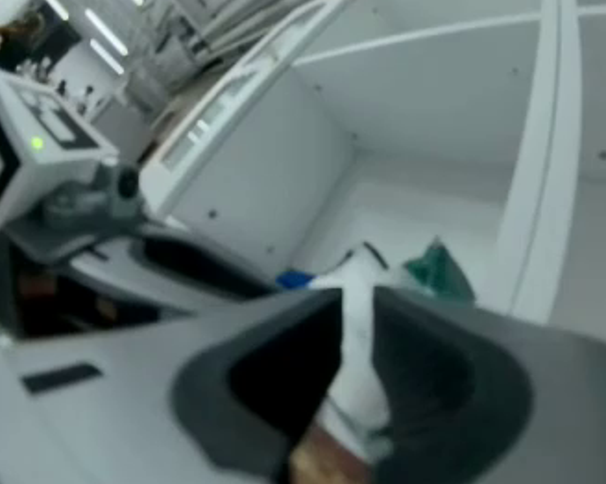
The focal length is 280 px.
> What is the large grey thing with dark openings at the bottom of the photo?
It looks like part of the gripper that the camera is mounted on.
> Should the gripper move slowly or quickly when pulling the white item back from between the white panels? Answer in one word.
Slowly
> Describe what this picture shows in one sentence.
A blurry, tilted view from a gripper shows its grey and black jaws in front of a white shelf or cabinet compartment, with small green and blue items nearby and a cluttered room in the background.
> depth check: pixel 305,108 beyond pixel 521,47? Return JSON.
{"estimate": true}
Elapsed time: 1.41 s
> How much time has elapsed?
The elapsed time is 1.41 s.
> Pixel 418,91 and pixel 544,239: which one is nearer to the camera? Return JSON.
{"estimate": "pixel 544,239"}
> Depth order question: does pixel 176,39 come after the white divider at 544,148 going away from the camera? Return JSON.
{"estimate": true}
